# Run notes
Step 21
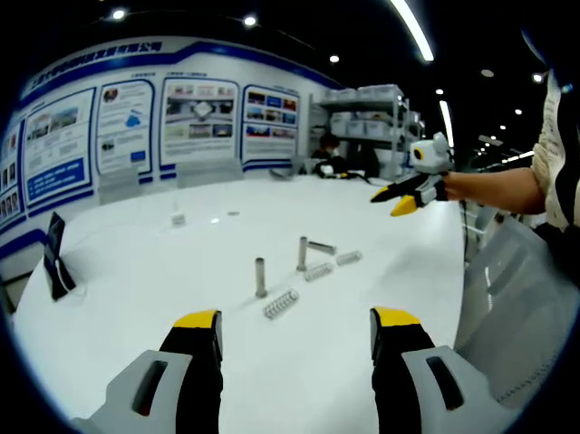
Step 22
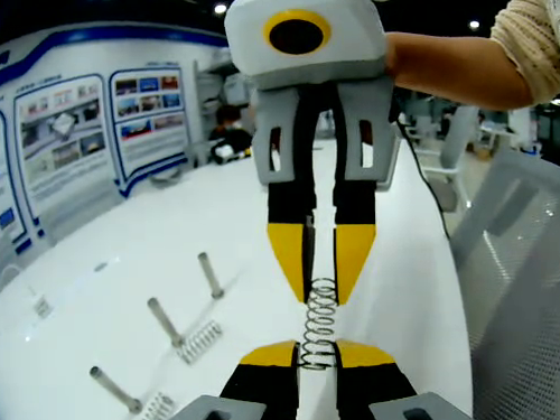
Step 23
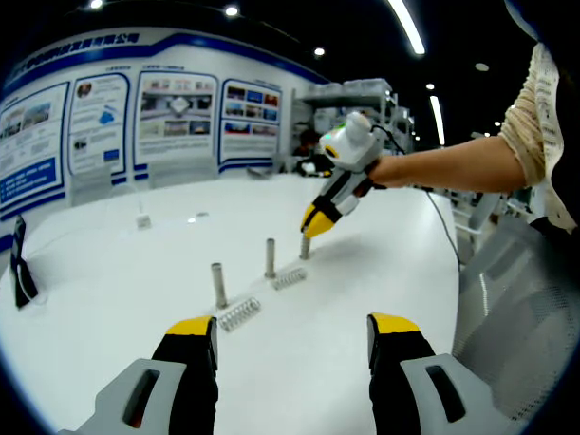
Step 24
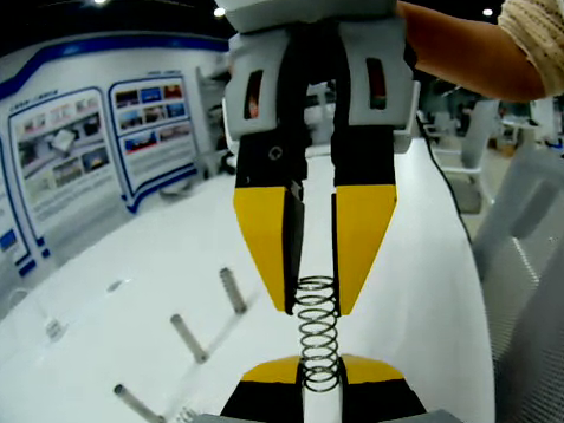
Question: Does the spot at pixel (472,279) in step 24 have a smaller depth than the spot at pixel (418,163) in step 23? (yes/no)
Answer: yes

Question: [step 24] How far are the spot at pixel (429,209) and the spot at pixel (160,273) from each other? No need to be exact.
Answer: approx. 517 millimeters

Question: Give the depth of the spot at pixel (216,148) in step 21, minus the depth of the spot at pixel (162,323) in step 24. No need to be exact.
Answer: 1715 millimeters

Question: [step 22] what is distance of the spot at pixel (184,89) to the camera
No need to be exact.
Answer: approx. 2358 millimeters

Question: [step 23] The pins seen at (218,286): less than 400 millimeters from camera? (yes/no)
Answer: yes

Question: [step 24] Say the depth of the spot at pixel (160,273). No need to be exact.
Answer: approx. 418 millimeters

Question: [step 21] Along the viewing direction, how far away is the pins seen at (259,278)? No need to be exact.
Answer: approx. 233 millimeters

